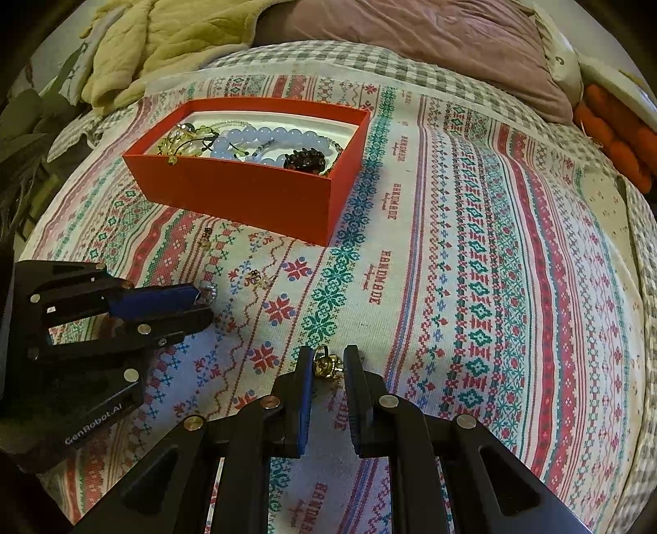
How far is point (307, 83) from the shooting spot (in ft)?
0.842

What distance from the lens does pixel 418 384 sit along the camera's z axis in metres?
0.121

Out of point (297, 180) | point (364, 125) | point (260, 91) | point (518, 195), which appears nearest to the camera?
point (297, 180)

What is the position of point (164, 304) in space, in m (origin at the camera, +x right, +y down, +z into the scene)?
(-0.090, 0.008, 0.118)

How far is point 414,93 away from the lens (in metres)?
0.238

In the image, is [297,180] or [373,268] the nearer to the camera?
[297,180]

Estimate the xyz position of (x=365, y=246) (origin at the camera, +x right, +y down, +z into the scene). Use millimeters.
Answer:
(23, -27, 162)

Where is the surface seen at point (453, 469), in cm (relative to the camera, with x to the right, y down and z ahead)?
(3.8, 5.6, 5.6)

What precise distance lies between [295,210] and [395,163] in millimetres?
119

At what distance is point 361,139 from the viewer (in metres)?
0.154

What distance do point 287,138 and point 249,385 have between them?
162 mm

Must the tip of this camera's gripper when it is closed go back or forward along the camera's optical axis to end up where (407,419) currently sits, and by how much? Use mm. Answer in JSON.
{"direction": "back", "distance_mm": 59}

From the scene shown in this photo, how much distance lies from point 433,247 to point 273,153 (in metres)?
0.127

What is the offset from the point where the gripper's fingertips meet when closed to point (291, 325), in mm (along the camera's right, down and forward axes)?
(-22, -17, 8)

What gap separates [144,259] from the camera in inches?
5.99

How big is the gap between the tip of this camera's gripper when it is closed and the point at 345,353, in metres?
0.016

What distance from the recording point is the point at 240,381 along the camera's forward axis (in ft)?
0.407

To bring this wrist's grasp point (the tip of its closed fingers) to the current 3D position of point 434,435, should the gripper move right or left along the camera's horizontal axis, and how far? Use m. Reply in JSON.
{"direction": "right", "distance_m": 0.032}

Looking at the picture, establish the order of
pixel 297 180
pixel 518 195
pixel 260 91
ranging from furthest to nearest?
pixel 260 91 > pixel 518 195 > pixel 297 180

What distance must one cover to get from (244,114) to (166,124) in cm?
7.6

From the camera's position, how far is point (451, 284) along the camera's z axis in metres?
0.146

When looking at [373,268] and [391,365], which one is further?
[373,268]

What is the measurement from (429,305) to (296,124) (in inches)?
6.52

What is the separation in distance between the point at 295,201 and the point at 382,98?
23.9 cm

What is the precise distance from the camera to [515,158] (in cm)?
23.3

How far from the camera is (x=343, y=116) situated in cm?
16.0
